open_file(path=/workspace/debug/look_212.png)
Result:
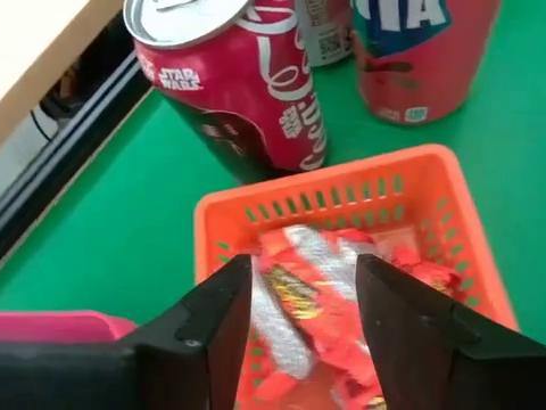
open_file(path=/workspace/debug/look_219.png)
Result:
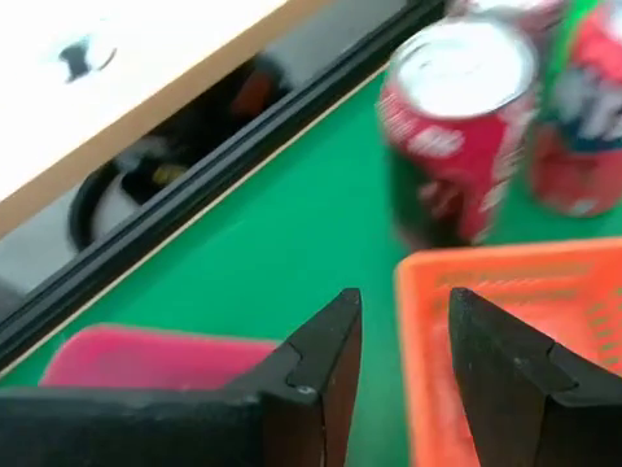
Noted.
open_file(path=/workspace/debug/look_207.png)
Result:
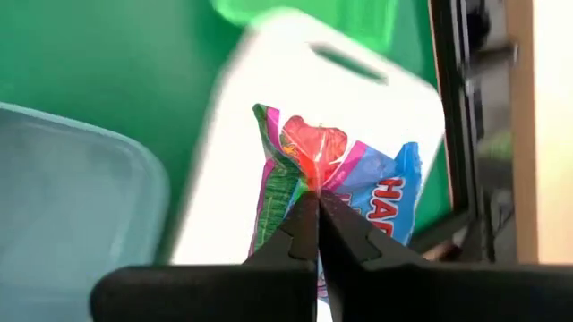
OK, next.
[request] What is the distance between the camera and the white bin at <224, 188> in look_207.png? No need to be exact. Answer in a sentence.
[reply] The white bin at <224, 188> in look_207.png is at a depth of 0.22 metres.
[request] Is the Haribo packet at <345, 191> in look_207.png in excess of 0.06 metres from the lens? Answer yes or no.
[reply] yes
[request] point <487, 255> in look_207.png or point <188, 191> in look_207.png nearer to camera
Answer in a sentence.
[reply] Checking point <487, 255> in look_207.png against point <188, 191> in look_207.png, the one with less depth is point <188, 191> in look_207.png.
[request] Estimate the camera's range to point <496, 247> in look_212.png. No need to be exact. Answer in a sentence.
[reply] The camera is separated from point <496, 247> in look_212.png by 0.19 metres.
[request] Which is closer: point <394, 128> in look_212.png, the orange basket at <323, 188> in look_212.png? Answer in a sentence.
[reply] In the comparison between point <394, 128> in look_212.png and the orange basket at <323, 188> in look_212.png, the closer to the camera is the orange basket at <323, 188> in look_212.png.
